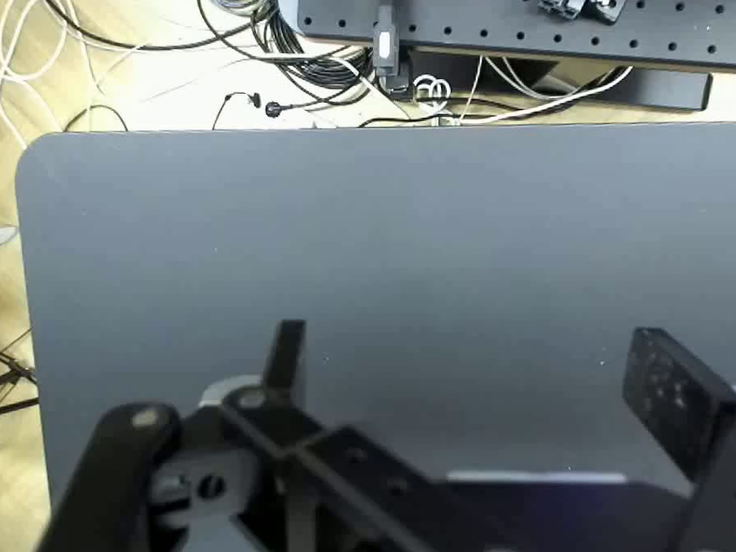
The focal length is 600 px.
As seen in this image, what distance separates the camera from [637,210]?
0.534 metres

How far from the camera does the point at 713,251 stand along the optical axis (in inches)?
20.94

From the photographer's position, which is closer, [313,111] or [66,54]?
[313,111]

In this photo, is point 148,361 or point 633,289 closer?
point 633,289

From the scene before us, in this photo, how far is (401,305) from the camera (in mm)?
579

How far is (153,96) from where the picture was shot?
161.8 centimetres

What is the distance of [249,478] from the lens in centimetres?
11.5

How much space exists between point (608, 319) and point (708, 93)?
0.832 m

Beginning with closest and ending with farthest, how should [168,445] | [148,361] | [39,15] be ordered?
1. [168,445]
2. [148,361]
3. [39,15]

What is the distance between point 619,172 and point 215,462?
0.504m

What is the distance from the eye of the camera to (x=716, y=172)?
520 mm

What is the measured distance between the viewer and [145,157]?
586 millimetres

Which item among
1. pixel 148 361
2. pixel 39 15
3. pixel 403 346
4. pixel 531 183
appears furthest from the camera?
pixel 39 15

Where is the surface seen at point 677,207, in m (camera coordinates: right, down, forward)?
(0.271, -0.060, 0.530)

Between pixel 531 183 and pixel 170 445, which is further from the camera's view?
pixel 531 183

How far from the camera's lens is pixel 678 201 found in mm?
529

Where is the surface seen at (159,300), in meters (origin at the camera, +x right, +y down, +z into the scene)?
(-0.215, 0.025, 0.612)

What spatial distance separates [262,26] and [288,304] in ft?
3.584

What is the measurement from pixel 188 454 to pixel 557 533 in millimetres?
65

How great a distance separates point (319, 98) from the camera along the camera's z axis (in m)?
1.465

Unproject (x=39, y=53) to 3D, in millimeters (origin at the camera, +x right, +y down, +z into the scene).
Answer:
(-916, -621, 1653)

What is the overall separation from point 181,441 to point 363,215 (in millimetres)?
468

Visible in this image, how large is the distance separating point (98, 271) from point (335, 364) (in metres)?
0.264
